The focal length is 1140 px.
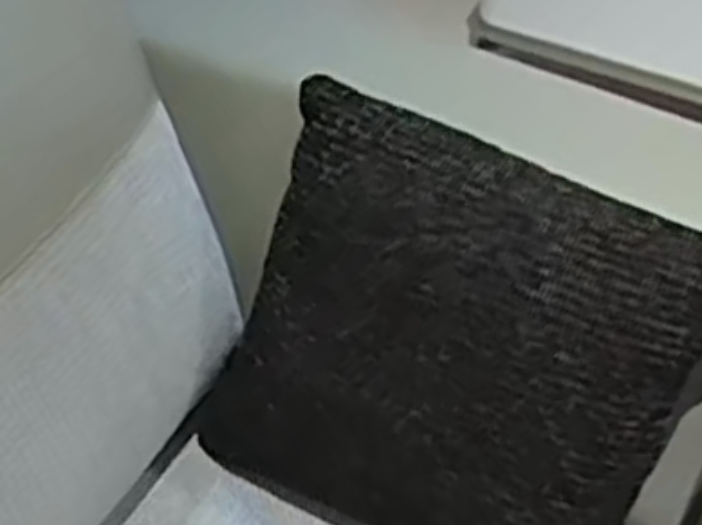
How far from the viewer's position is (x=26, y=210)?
34.93 inches

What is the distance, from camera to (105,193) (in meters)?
0.969

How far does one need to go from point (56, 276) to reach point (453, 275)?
1.062 ft

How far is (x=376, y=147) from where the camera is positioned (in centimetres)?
98.2

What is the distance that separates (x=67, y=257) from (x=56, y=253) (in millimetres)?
11

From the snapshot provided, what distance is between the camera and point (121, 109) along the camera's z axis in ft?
3.266

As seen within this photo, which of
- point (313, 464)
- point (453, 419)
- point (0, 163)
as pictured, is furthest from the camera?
point (313, 464)

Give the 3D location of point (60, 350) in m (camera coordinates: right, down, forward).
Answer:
(-0.232, 0.071, 0.909)

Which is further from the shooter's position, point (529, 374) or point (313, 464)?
point (313, 464)

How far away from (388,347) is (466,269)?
3.77 inches

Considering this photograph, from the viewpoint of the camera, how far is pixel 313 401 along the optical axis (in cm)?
100.5

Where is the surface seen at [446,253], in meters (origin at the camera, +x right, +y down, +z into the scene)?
(0.081, -0.008, 0.955)

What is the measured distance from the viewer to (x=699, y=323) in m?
0.923

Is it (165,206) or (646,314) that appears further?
(165,206)

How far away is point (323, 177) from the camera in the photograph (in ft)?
3.303

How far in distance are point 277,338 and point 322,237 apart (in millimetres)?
108

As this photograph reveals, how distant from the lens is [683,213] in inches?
58.08

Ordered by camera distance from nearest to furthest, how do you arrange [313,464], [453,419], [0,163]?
[0,163] → [453,419] → [313,464]

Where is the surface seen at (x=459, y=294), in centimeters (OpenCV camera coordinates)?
(9.1, 2.7, 95.1)

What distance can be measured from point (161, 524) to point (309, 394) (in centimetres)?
22.2

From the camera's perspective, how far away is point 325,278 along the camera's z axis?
1014 millimetres

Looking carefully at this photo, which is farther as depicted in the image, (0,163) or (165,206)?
(165,206)

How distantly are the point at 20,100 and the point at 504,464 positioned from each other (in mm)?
493
